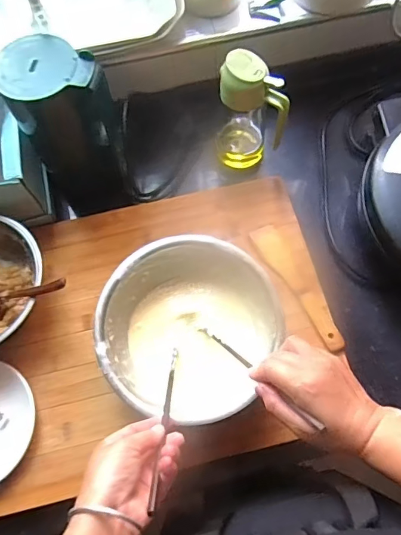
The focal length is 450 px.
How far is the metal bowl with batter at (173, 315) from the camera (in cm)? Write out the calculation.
Edge pixels: (93, 329), (285, 329)
True size ≈ 23.7 cm
Size in pixels = 285 - 93 = 192 px
Distance from the camera = focal length * true size / size in pixels = 450 * 23.7 / 192 = 55.5 cm
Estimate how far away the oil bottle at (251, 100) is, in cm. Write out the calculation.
Edge pixels: (245, 49), (242, 170)
True size ≈ 17.3 cm
Size in pixels = sqrt((245 - 242)^2 + (170 - 49)^2) = 121 px
Distance from the camera = focal length * true size / size in pixels = 450 * 17.3 / 121 = 64.3 cm
